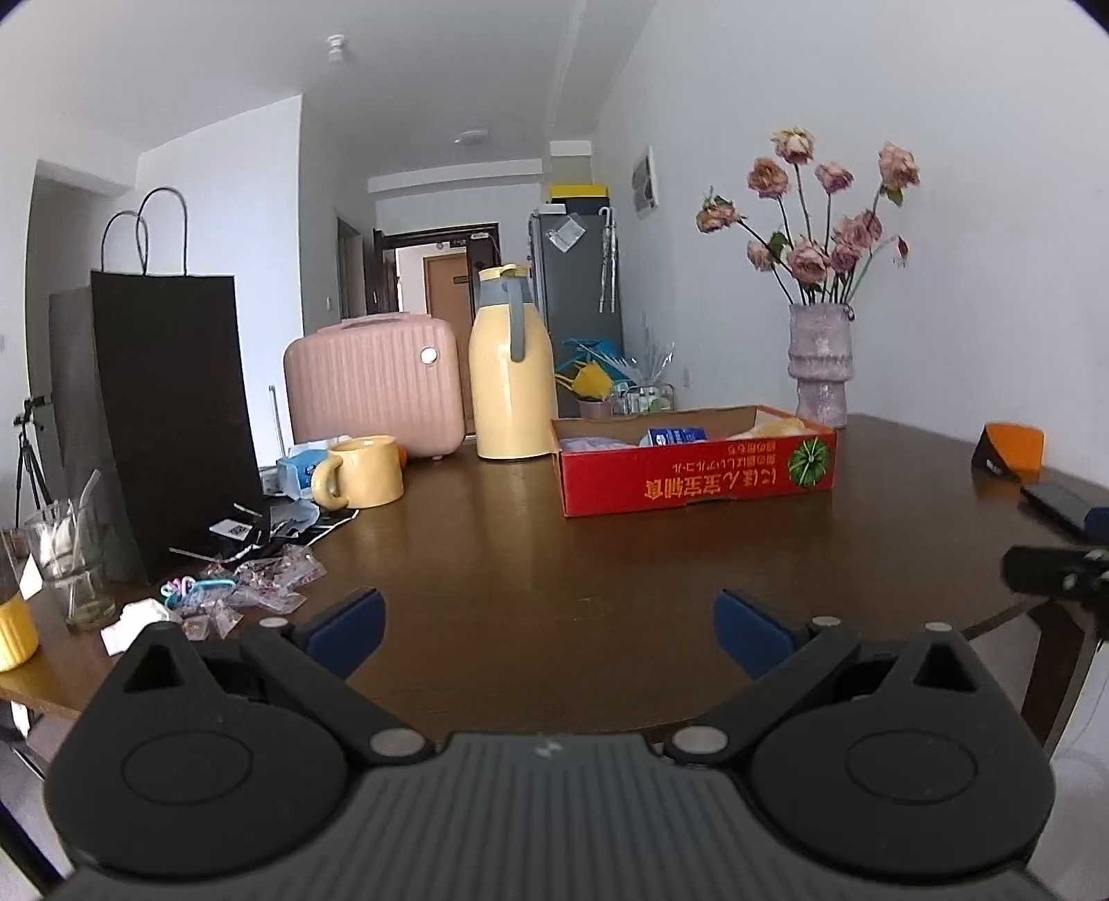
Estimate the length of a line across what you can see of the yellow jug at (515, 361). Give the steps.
Physical size ≈ 14.0 cm
Edge pixels: (467, 367), (553, 358)
Size in the image = √((553 - 467)² + (367 - 358)²) = 86 px
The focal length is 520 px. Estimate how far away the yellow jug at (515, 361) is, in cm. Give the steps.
Distance = focal length · physical size / size in the image = 520 · 14.0 / 86 = 84.7 cm
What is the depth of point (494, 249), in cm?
479.9
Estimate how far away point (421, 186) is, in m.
4.351
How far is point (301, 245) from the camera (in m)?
2.665
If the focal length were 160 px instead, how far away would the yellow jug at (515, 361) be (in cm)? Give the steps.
Distance = focal length · physical size / size in the image = 160 · 14.0 / 86 = 26.0 cm
